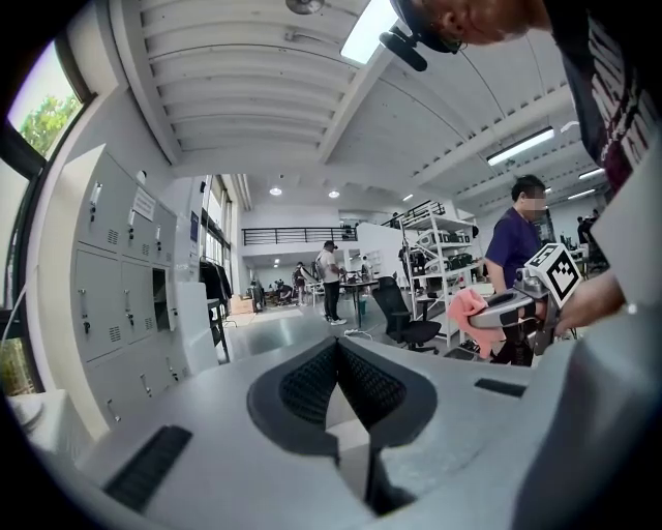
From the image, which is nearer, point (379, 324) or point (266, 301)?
point (379, 324)

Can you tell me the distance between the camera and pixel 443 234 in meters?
2.099

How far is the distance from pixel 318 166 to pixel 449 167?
2.145 meters

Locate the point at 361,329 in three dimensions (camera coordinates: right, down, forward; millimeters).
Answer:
(463, 1088, 2336)

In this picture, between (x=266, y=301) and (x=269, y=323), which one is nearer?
(x=269, y=323)

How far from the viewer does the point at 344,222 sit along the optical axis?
6.182 m

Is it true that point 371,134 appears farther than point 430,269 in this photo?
No

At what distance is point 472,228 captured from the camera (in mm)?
2513

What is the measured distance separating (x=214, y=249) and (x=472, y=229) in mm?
6201

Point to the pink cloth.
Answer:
[460, 307]

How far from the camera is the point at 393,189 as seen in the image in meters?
2.562

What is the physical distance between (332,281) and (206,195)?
11.601ft

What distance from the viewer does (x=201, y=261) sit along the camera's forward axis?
222.9 centimetres

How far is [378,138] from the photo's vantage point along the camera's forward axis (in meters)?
1.686

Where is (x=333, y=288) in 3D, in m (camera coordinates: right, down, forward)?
(0.023, 0.501, 2.862)

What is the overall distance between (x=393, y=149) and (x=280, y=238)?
4.740m

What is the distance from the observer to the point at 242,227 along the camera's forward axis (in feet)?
17.704

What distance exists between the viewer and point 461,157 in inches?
67.84
